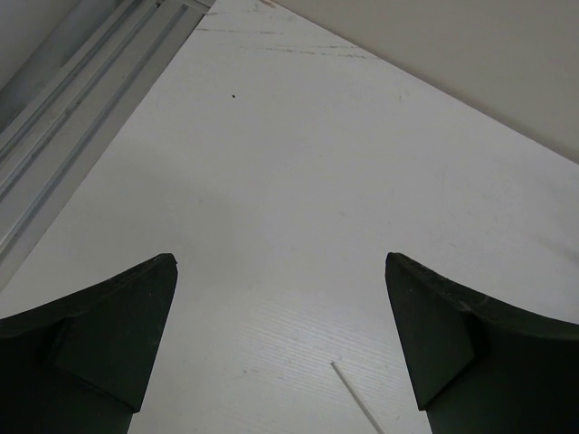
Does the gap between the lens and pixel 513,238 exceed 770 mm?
no

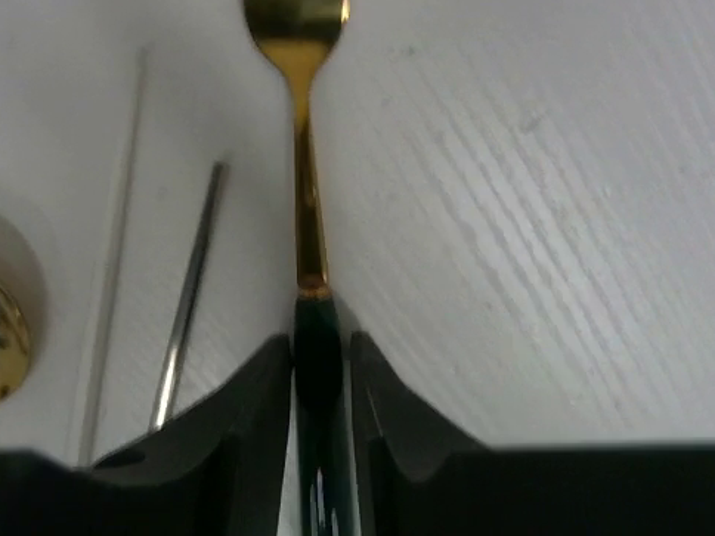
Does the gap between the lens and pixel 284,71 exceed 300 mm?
no

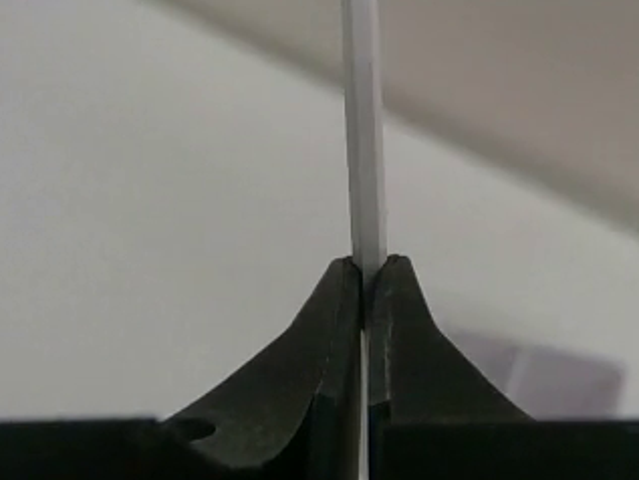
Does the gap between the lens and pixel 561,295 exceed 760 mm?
no

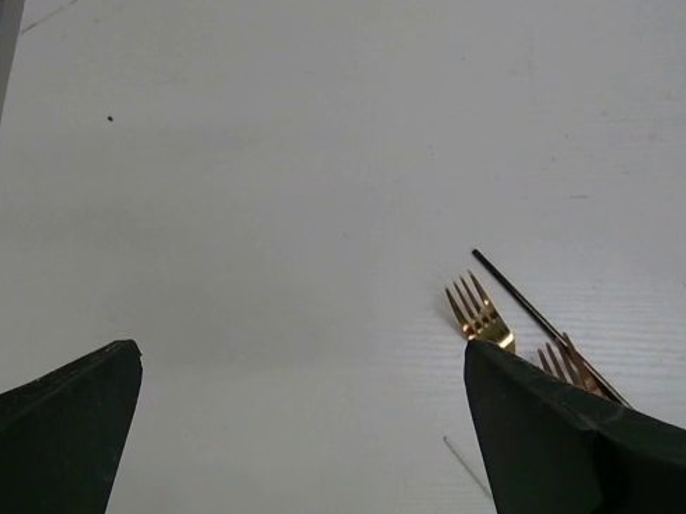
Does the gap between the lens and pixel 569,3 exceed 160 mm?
yes

